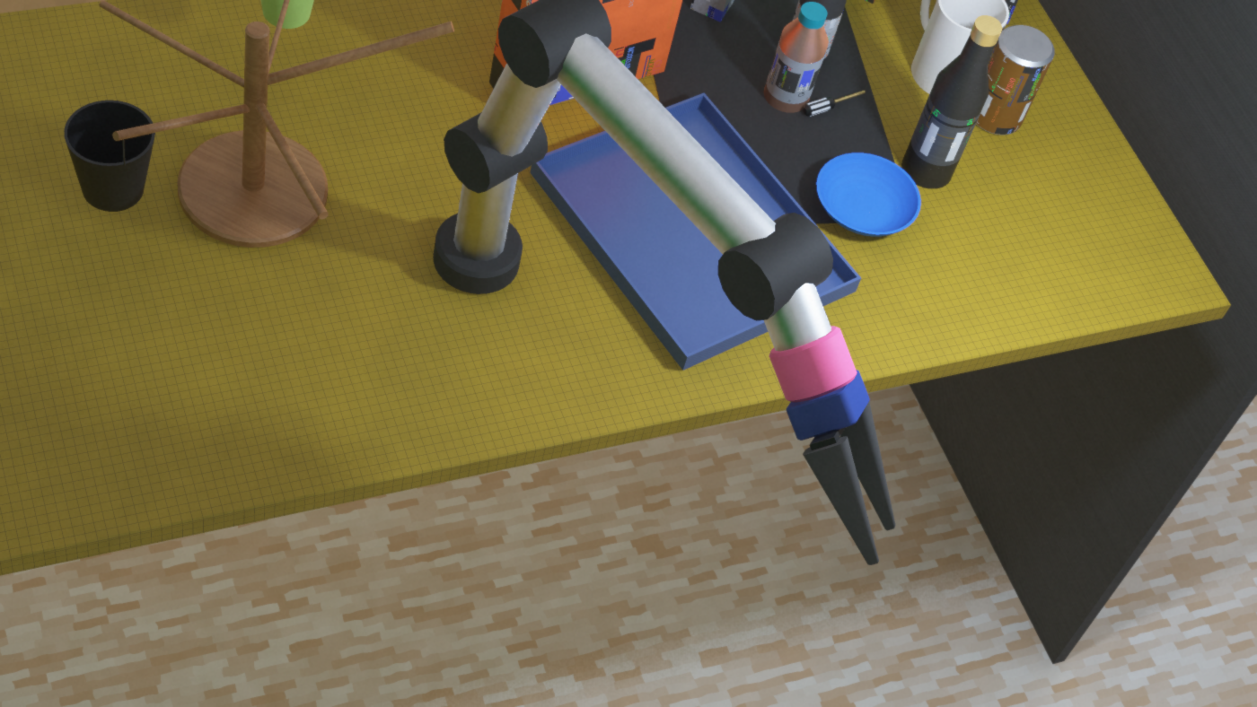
1. How wide does the bowl measure, in metres?
0.12 m.
2. Edge to edge, how wide is the bottle near (952, 109), in metres?
0.06 m.
